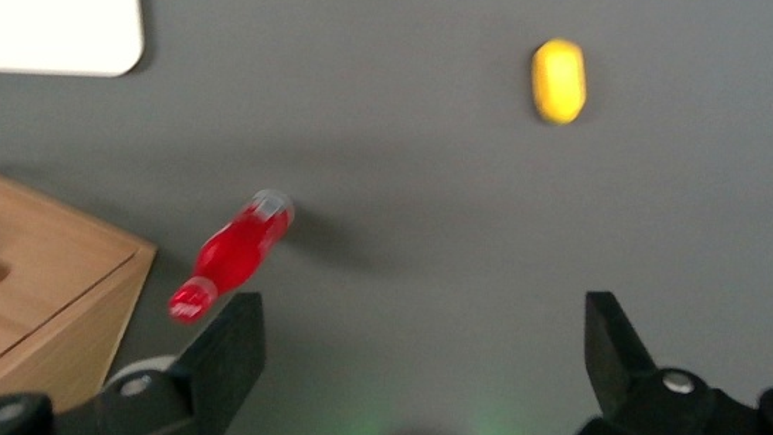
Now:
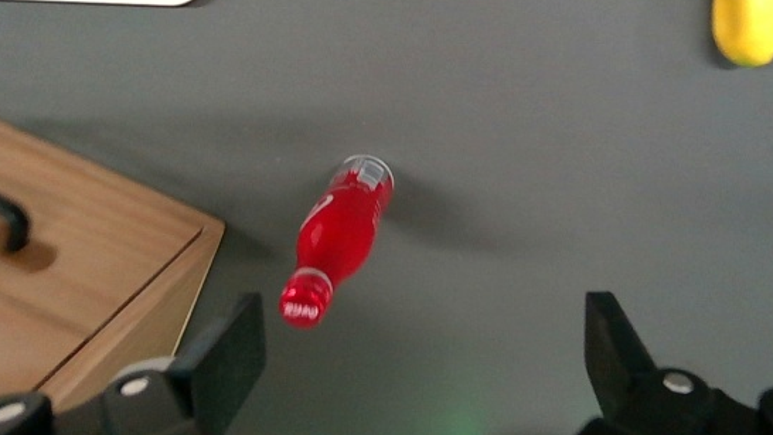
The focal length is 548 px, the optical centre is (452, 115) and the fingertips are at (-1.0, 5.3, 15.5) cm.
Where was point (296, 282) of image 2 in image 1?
[185, 287]
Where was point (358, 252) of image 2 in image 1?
[248, 267]
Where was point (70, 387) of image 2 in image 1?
[2, 373]
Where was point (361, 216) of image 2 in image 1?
[251, 238]
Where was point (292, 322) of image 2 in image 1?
[177, 319]
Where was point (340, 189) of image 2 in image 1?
[240, 215]
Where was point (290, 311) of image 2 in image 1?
[177, 310]
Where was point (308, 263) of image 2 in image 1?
[200, 273]
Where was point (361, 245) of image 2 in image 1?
[248, 261]
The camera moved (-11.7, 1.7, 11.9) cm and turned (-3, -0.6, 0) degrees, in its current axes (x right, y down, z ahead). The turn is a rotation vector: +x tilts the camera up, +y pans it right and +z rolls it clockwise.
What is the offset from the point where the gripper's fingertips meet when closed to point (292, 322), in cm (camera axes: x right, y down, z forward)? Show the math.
Match in image 1: (177, 319)
Lens distortion: small
With the camera's turn undone = (177, 319) rotated by (3, 0.6, 0) degrees = (189, 286)
Disparity in x = 189 - 292 = -103 px
Pixels from centre = 189 - 452 = -263 px
Depth = (focal length · move right - pixels from centre · move ahead) / disparity = (548 · (-11.7) - (-263) · 11.9) / (-103) = (-6411.6 - (-3129.7)) / (-103) = -3281.9 / (-103) = 31.9 cm
Right of the camera = (x - centre x) · depth / focal length = (292 - 452) · 31.9 / 548 = -9.3 cm
Down from the camera = (y - centre y) · depth / focal length = (322 - 115) · 31.9 / 548 = 12.0 cm
From the fingertips = (right, down, depth) - fingertips = (-9.3, 12.0, 31.9) - (-1.0, 5.3, 15.5) = (-8.3, 6.7, 16.4) cm
Would closing now pinch that exact spot? no
